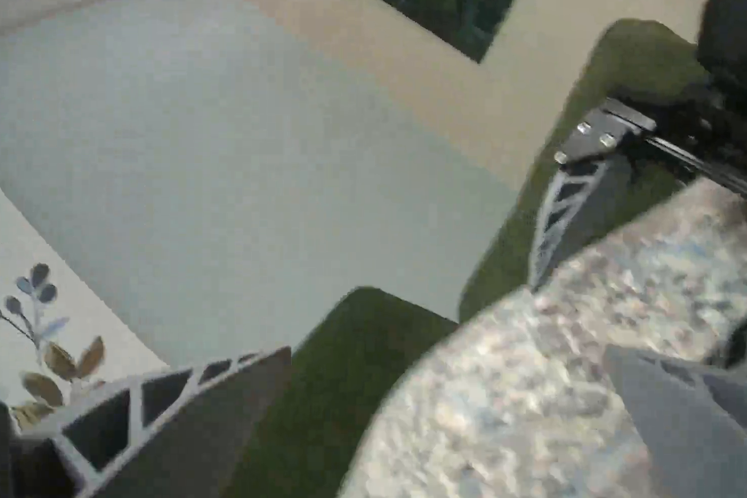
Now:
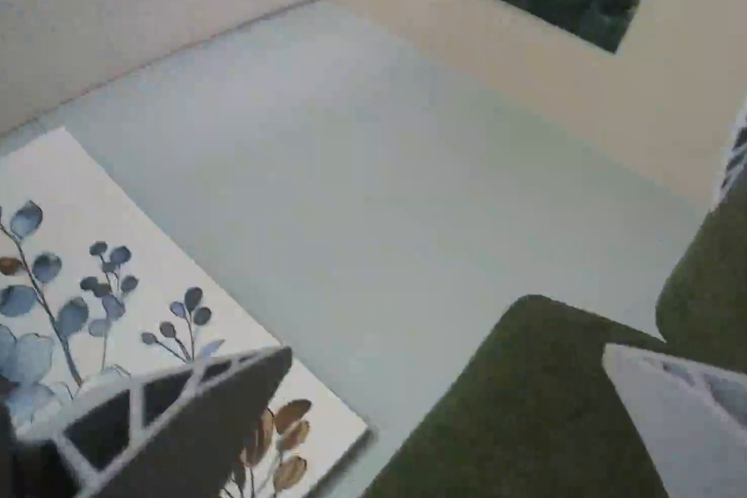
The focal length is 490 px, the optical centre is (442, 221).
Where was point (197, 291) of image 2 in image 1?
[44, 268]
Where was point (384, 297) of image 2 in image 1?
[235, 283]
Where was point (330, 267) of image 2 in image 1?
[182, 250]
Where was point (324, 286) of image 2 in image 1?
[174, 269]
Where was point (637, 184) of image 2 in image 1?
[492, 187]
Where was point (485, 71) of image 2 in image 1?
[361, 66]
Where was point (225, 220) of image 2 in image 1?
[77, 197]
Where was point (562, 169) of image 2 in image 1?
[425, 168]
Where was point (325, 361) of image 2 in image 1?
[169, 343]
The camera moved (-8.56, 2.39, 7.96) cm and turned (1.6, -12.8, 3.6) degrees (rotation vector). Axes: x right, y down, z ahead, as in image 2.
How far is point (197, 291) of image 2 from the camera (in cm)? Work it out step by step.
In image 1: (44, 268)
Lens distortion: too large to triangulate
Estimated depth: about 105.7 cm
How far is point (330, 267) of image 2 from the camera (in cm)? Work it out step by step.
In image 1: (182, 250)
Lens distortion: too large to triangulate
Estimated depth: about 118.7 cm
